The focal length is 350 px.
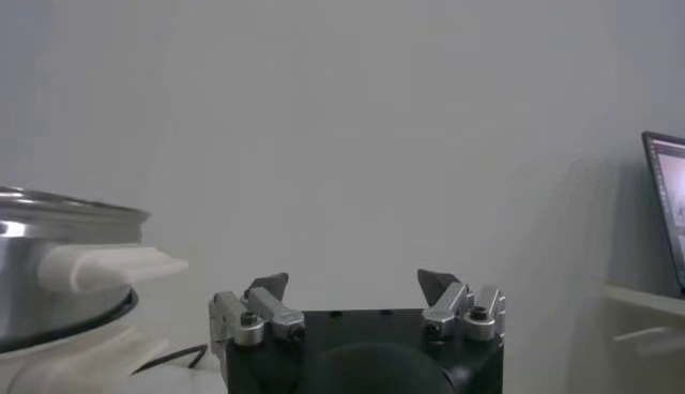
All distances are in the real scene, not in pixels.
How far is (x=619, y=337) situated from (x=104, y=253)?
2.511 ft

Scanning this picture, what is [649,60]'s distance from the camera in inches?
24.70

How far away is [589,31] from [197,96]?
69.3 cm

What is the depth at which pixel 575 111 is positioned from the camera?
2.050 ft

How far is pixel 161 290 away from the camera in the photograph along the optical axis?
0.540m

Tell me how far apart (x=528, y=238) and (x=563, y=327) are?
0.162 metres

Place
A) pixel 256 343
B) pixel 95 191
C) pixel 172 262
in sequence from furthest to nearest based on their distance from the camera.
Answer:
pixel 95 191 > pixel 172 262 > pixel 256 343

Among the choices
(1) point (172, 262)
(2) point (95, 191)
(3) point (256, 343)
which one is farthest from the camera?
(2) point (95, 191)

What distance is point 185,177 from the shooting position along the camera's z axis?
56.4cm

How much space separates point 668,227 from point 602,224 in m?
0.088

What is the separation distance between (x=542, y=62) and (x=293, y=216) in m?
0.516

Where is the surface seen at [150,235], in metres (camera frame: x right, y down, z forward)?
(-0.305, 0.049, 0.549)

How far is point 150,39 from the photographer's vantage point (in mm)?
580

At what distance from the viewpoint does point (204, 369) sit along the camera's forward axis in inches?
20.52

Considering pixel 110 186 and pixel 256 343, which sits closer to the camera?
pixel 256 343

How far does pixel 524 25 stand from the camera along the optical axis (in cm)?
62.0

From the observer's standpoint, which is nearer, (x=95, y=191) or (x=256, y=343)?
(x=256, y=343)

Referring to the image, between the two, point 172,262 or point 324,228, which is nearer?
point 172,262

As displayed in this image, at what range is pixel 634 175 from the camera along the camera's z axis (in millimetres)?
628

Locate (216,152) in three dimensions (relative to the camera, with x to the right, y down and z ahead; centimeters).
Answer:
(-20.8, -8.2, 57.0)

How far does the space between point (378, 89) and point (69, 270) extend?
513 millimetres

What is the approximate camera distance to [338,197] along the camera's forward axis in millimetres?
579

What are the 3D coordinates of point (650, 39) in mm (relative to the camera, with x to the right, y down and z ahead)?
(545, -293, 625)
